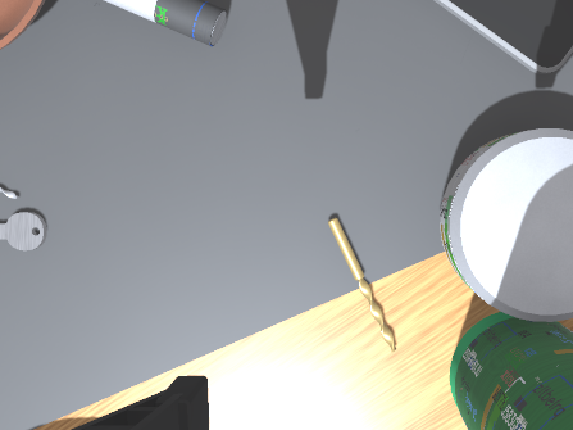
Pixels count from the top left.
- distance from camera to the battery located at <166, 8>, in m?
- Estimated at 0.279 m.
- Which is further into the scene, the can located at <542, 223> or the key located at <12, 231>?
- The key is the farther one.
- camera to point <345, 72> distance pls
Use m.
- The camera is 0.292 m from point <345, 72>.
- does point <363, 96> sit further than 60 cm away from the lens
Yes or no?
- No
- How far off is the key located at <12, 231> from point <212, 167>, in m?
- Close to 0.103 m.
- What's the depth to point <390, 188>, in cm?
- I'd estimate 29.4 cm.
